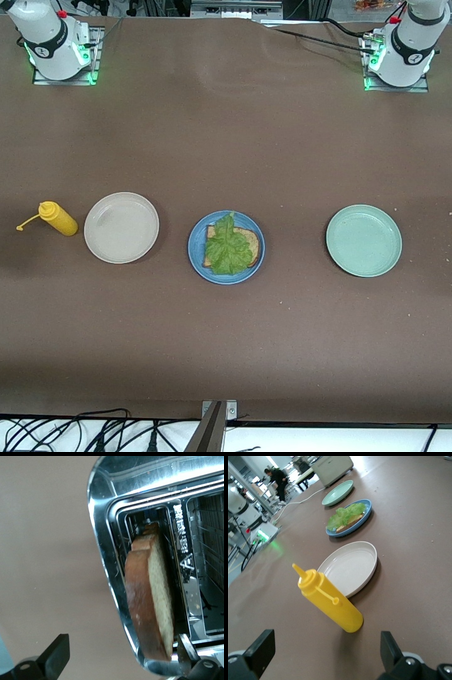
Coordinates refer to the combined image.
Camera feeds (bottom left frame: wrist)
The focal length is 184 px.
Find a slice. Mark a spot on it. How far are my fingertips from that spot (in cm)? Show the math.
Where the fingertips would meet: at (123, 637), depth ~ 16.4 cm
Slice: at (151, 594), depth ~ 12.6 cm
Forward = object depth - fingertip depth = 12.6 - 16.4 = -3.8 cm
Right of the fingertips ~ 2.1 cm
Down from the fingertips ~ -4.4 cm
Total distance = sqrt(forward**2 + right**2 + down**2) = sqrt((-3.8)**2 + 2.1**2 + (-4.4)**2) = 6.2 cm
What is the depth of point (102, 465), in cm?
14.3
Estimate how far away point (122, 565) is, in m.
0.169
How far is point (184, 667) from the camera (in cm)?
12.5
